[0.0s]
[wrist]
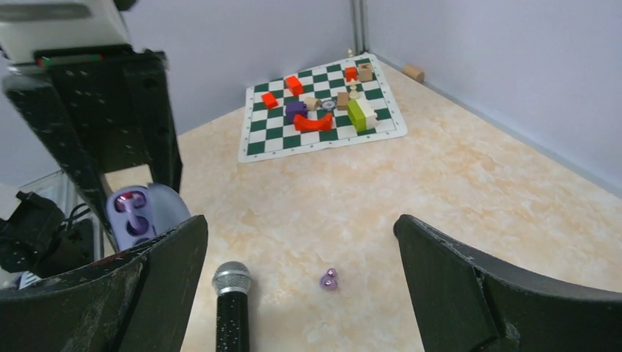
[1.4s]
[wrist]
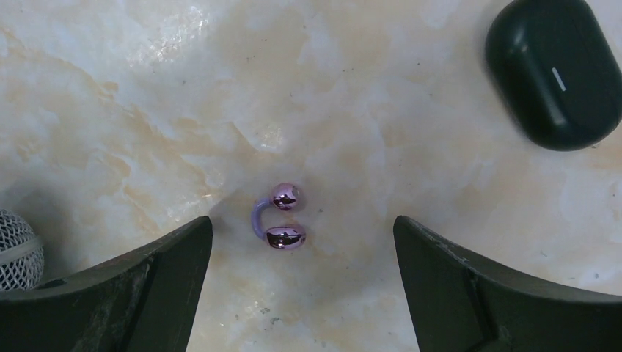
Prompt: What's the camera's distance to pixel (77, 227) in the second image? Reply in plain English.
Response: Its depth is about 0.154 m.

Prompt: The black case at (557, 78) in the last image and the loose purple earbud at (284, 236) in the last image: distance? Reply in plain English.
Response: Close to 0.125 m.

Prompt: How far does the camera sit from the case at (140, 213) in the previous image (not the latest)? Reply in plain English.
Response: The depth is 0.189 m.

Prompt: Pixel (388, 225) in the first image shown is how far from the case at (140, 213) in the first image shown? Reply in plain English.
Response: That's roughly 0.361 m.

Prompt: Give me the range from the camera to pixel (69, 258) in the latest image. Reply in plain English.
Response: Its depth is about 0.156 m.

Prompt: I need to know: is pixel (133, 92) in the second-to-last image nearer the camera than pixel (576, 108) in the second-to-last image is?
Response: yes

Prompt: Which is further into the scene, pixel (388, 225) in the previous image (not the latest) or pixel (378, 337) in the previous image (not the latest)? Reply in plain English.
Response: Pixel (388, 225) in the previous image (not the latest) is further away.

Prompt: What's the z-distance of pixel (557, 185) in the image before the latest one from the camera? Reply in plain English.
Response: Its depth is about 0.468 m.

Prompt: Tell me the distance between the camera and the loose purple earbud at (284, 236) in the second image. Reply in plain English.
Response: The camera is 0.140 m from the loose purple earbud at (284, 236) in the second image.

